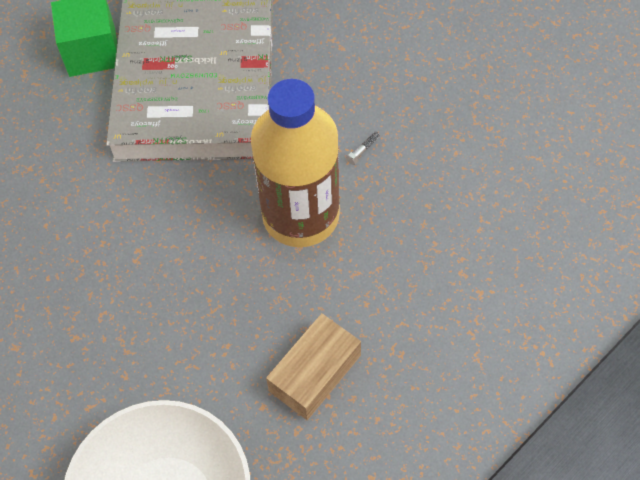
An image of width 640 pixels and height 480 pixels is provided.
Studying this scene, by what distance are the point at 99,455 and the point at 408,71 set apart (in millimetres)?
395

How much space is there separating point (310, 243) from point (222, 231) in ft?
0.225

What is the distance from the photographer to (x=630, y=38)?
0.863 metres

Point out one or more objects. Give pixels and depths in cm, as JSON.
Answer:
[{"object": "bolt", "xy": [362, 148], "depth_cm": 80.9}, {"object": "block", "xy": [85, 35], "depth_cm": 82.4}]

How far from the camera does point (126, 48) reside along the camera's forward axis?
841 millimetres

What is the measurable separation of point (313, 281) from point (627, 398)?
0.772 feet

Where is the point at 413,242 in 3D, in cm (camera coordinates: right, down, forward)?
(7.0, 0.2, 77.7)

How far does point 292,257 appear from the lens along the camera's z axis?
0.774 meters

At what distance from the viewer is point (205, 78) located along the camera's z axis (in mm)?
825

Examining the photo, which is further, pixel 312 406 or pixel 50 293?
pixel 50 293

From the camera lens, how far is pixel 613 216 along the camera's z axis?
0.783m

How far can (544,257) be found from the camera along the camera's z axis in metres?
0.768

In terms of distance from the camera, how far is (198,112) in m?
0.809

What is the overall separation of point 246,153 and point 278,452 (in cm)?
24.1

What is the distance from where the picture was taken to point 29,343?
0.746 meters

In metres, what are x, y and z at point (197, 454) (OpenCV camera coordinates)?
(-0.082, 0.144, 0.695)

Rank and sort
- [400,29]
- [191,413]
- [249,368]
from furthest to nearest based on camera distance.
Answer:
[400,29], [249,368], [191,413]

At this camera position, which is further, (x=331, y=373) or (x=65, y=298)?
(x=65, y=298)
